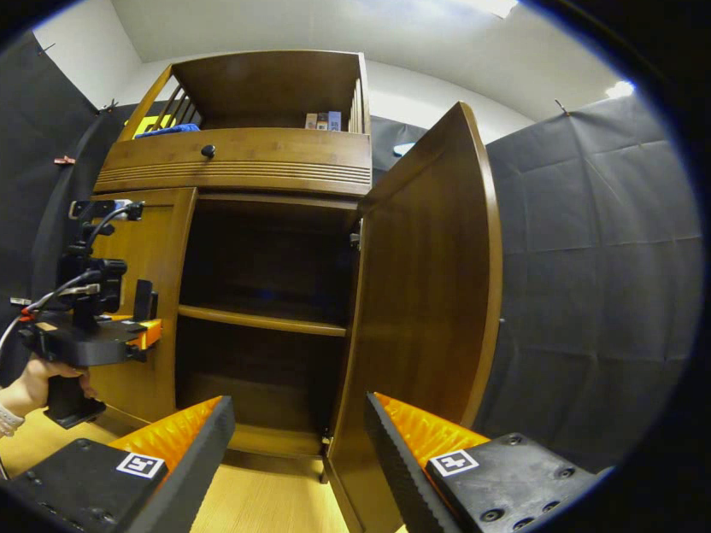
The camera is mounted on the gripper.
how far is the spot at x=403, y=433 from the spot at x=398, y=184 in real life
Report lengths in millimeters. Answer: 266 mm
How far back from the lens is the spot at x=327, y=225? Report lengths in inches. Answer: 23.9 in
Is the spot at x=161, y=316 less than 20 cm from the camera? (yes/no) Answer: No
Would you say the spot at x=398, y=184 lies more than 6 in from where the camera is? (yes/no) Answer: Yes
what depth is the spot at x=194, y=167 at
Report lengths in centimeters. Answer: 40.0 cm
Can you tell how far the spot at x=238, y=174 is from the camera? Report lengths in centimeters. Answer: 40.9 cm
